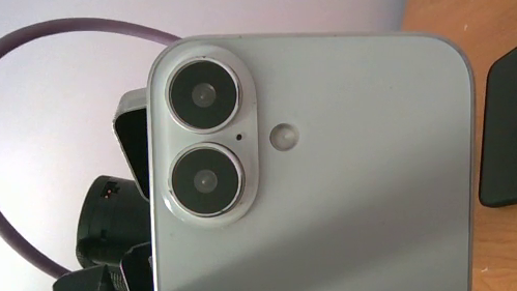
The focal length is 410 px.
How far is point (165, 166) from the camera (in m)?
0.081
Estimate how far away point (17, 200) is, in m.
0.669
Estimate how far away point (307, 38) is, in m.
0.084
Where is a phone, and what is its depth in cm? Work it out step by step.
Location: (311, 156)
Edges: (153, 237), (470, 237)
Span in the image = 470 − 153 = 317 px
True span ≈ 6.7 cm
Depth = focal length × true span / span in the image = 410 × 6.7 / 317 = 8.7 cm
